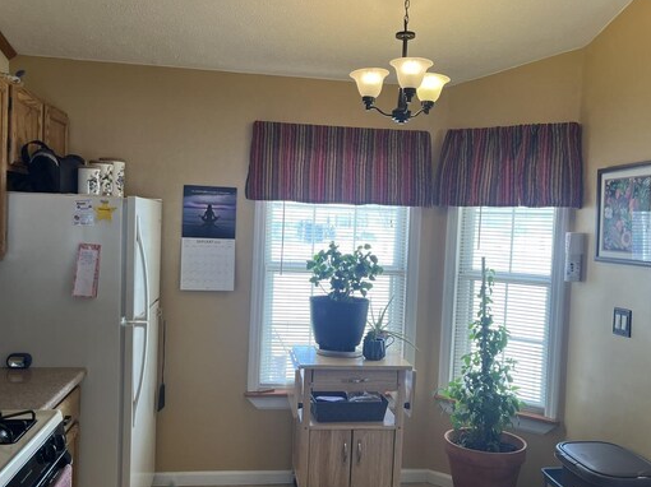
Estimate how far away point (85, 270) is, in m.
2.623
